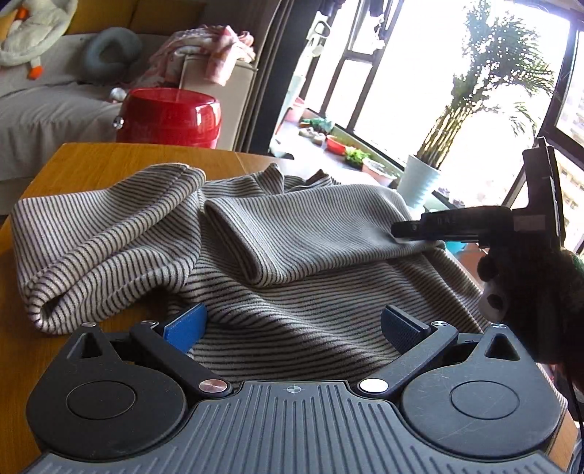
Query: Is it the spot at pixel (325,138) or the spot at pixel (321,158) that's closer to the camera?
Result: the spot at pixel (321,158)
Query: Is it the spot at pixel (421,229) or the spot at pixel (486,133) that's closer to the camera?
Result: the spot at pixel (421,229)
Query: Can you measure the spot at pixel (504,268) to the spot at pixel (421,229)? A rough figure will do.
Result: around 8 centimetres
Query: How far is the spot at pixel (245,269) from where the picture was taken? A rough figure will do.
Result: around 18 centimetres
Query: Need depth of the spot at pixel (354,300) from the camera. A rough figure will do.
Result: around 19 centimetres
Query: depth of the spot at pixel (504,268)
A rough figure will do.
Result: around 17 centimetres
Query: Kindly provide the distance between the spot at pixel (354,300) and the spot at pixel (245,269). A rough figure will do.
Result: around 8 centimetres
